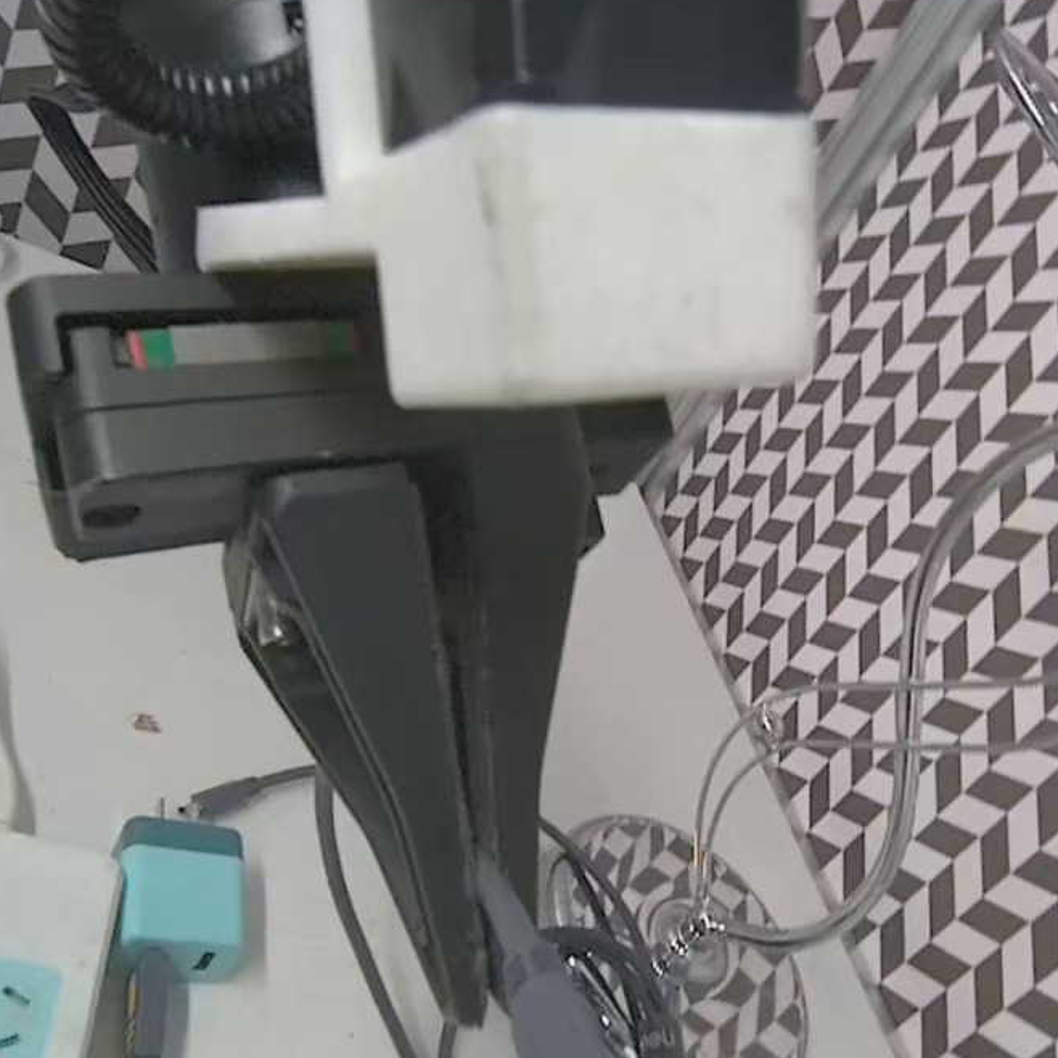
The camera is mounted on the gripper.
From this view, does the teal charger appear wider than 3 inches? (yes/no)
No

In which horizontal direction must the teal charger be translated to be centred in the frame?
Right

